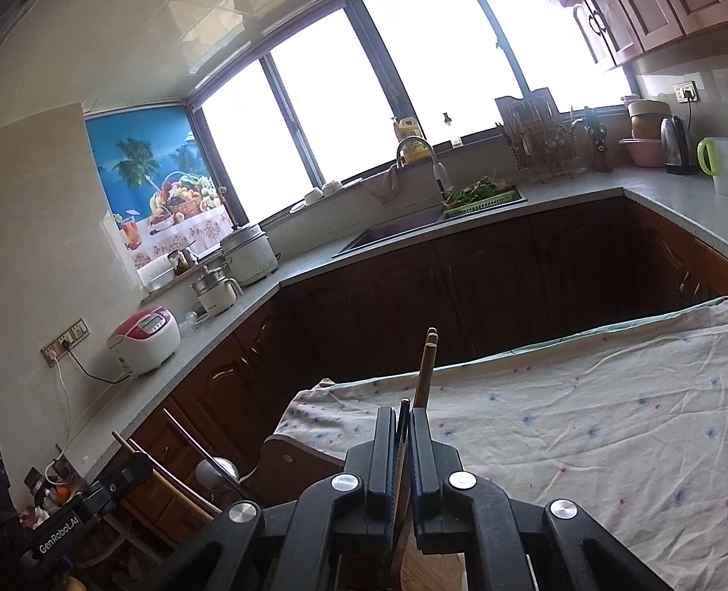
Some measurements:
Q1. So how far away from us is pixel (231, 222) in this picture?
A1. About 221.5 cm

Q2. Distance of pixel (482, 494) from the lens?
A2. About 6.3 cm

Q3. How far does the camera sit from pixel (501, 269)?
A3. About 110.3 cm

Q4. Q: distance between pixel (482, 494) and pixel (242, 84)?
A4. About 250.1 cm

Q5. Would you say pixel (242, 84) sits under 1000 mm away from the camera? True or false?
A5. False

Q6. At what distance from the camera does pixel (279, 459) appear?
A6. About 18.4 cm

